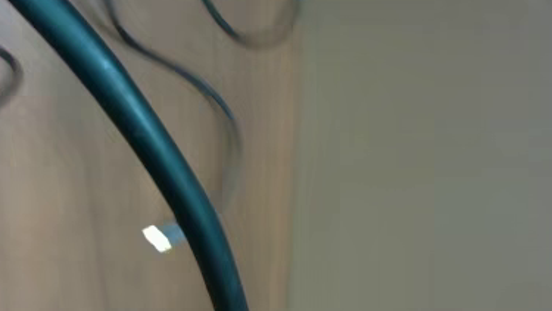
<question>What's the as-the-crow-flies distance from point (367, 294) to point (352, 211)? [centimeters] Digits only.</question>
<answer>9.3</answer>
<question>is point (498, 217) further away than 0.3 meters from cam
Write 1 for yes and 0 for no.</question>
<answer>1</answer>
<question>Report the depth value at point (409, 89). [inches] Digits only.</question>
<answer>18.4</answer>
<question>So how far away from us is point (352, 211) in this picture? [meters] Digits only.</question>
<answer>0.527</answer>
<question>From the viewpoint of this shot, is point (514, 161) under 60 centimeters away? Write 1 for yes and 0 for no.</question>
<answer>1</answer>
